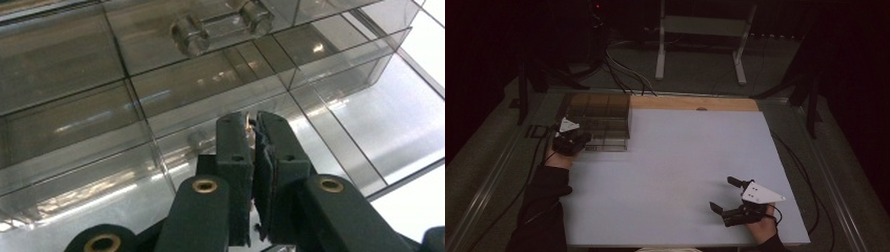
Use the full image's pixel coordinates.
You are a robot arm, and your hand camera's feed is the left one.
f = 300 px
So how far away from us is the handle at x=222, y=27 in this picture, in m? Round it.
about 0.11 meters
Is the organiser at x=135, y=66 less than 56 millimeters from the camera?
no
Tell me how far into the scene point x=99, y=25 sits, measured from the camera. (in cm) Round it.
about 9 centimeters
